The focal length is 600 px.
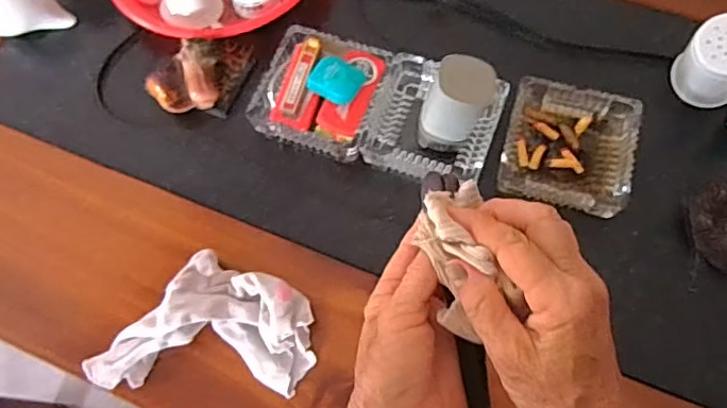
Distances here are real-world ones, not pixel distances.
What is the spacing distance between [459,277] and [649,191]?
34.9cm

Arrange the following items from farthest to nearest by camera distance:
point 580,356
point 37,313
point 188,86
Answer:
1. point 188,86
2. point 37,313
3. point 580,356

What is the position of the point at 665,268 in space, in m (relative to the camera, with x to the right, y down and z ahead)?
(0.283, 0.060, 0.556)

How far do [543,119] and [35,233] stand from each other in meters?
0.523

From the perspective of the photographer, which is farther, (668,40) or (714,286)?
(668,40)

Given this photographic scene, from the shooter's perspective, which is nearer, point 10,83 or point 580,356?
point 580,356

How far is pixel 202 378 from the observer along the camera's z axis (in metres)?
0.544

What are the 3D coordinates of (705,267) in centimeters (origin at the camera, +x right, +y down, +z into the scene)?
(31.6, 5.8, 54.8)

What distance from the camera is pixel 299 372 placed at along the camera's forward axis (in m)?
0.534

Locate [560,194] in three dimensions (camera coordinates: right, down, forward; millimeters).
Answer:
(186, -9, 564)

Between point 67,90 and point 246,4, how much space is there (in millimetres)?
220

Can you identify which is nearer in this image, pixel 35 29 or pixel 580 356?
pixel 580 356

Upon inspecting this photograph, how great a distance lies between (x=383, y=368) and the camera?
0.299 meters

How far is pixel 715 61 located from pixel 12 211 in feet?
2.284

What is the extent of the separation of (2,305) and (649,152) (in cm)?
63.9

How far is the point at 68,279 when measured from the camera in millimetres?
586

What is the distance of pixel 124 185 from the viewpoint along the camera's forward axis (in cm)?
62.4

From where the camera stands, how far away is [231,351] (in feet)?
1.783

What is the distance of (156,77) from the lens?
0.642 metres

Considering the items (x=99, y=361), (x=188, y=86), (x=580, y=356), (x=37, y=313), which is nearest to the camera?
(x=580, y=356)

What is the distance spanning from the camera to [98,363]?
520 millimetres

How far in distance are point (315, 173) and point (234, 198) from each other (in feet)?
0.276

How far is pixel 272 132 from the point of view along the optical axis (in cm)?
62.4
